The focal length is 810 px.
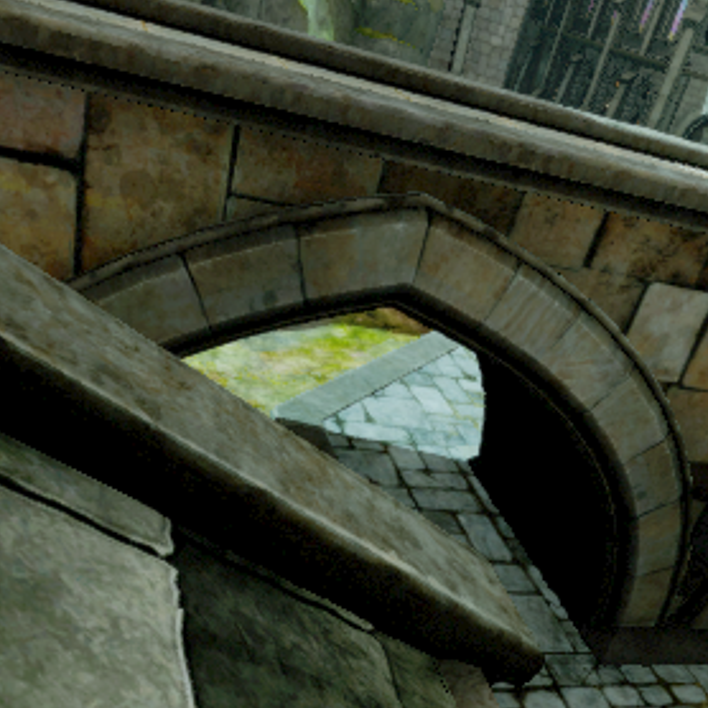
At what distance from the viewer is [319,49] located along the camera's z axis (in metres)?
9.22

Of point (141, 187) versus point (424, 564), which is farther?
point (141, 187)

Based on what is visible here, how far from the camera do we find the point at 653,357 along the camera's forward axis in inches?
302

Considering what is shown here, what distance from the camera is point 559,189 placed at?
6686mm

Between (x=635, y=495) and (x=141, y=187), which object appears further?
(x=635, y=495)

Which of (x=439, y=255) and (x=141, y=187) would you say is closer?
(x=141, y=187)

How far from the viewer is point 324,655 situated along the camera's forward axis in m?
2.10

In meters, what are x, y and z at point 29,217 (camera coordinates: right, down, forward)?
(-2.17, -0.83, 5.88)

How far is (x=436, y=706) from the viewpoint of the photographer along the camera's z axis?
2.34 metres

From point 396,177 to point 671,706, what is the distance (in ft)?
21.0

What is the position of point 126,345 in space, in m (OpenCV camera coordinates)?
(-0.62, 0.00, 2.31)

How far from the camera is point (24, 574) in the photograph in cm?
155

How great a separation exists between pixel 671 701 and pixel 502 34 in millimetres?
36364

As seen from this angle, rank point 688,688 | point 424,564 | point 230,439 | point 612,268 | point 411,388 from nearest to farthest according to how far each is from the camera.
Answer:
point 230,439
point 424,564
point 612,268
point 688,688
point 411,388

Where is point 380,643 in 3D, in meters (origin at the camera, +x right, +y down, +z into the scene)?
(0.08, 0.91, 2.42)

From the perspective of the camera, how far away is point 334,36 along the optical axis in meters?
33.6

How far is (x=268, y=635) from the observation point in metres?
2.00

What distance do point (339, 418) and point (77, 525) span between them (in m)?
11.2

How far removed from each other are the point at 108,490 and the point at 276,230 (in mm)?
4367

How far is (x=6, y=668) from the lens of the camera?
131 cm

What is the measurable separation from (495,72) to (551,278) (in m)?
36.2

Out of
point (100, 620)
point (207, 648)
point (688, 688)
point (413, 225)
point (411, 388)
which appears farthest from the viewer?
point (411, 388)

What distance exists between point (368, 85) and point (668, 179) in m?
3.58
